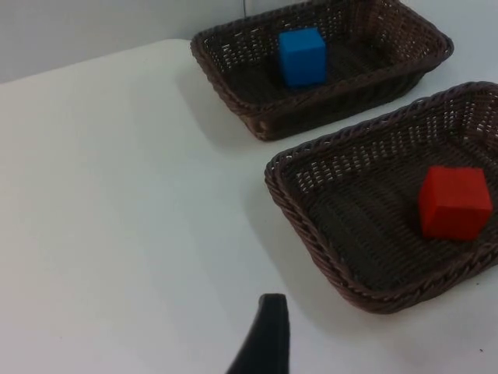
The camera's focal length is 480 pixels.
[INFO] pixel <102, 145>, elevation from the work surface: 0.0cm.
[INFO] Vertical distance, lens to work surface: 39.9cm.
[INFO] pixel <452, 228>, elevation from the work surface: 3.0cm.
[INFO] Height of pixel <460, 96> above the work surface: 6.0cm.
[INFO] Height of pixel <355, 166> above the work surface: 2.5cm.
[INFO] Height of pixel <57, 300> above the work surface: 0.0cm.
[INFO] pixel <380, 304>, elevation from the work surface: 5.9cm.
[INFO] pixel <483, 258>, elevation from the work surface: 5.6cm.
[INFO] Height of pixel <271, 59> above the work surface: 1.8cm.
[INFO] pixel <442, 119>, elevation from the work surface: 4.0cm.
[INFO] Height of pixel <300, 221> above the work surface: 6.2cm.
